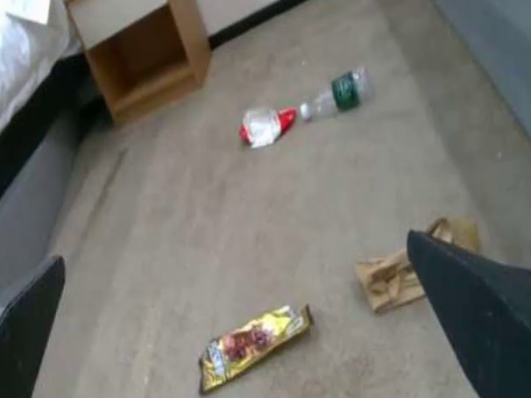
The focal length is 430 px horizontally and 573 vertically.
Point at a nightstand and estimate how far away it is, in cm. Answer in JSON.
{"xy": [134, 16], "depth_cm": 162.2}
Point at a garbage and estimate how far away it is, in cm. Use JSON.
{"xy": [263, 125], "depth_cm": 119.3}
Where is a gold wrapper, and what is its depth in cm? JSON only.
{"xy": [239, 349], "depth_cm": 73.7}
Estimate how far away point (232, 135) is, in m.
1.315
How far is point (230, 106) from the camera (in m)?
1.464
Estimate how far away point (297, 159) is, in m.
1.065
